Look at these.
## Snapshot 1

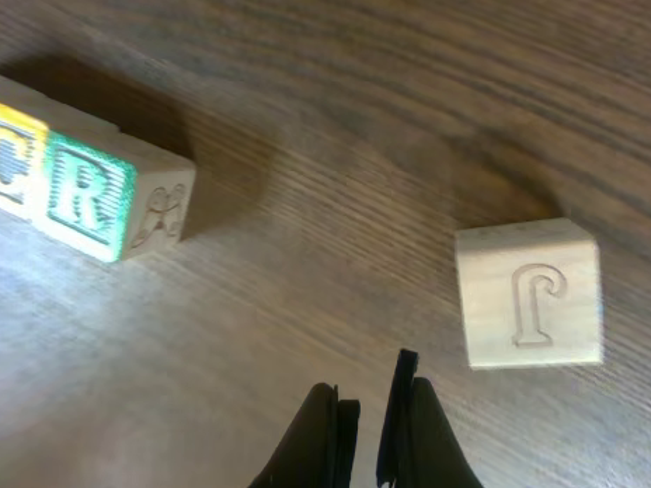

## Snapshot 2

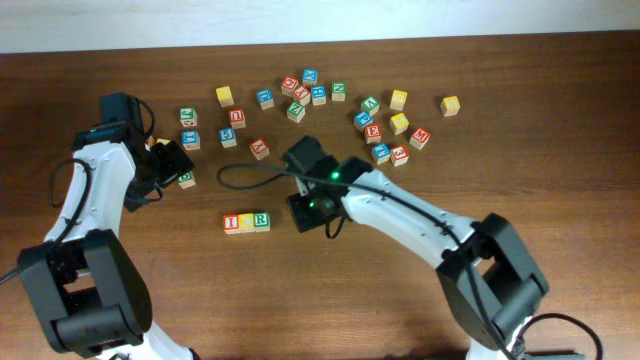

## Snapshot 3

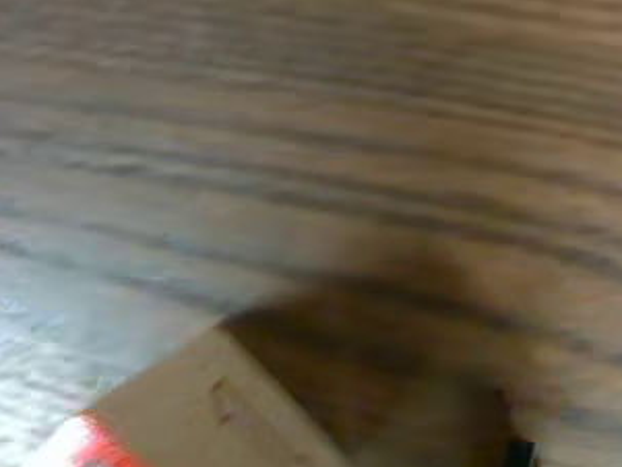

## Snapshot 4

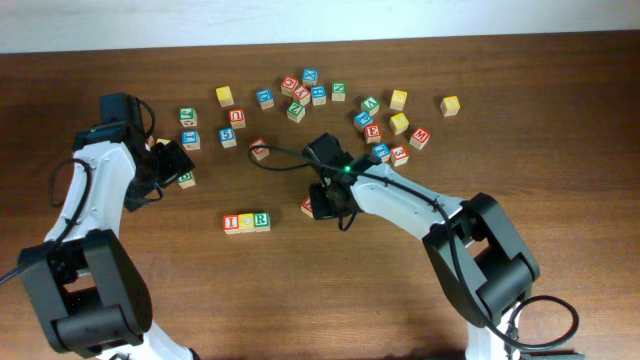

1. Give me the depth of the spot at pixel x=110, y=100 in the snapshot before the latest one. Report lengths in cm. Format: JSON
{"value_cm": 10}
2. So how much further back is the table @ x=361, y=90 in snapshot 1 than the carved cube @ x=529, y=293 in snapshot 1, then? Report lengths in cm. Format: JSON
{"value_cm": 3}
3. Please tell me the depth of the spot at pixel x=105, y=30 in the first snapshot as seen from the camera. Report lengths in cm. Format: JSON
{"value_cm": 15}
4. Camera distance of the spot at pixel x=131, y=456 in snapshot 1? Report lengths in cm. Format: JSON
{"value_cm": 19}
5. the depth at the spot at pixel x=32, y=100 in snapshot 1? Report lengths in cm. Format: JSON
{"value_cm": 15}
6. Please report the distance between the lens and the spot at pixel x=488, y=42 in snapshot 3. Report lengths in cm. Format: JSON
{"value_cm": 8}
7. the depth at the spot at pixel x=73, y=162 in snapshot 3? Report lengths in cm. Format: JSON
{"value_cm": 11}
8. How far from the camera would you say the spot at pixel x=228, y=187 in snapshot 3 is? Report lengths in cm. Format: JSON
{"value_cm": 10}
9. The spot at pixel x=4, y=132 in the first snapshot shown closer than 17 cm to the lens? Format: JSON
{"value": true}
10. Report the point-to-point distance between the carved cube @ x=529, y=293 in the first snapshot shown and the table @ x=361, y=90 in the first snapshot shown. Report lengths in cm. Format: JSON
{"value_cm": 7}
